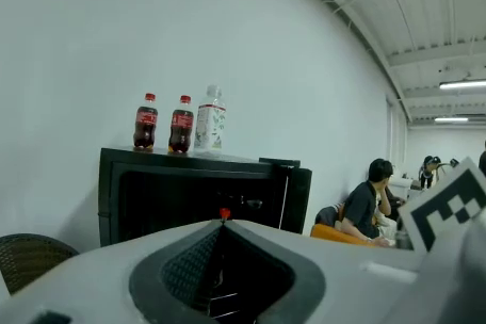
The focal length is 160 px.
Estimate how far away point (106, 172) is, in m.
0.225
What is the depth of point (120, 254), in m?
0.060
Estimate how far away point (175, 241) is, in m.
0.078
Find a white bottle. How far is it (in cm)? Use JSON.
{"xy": [211, 118], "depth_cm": 38.0}
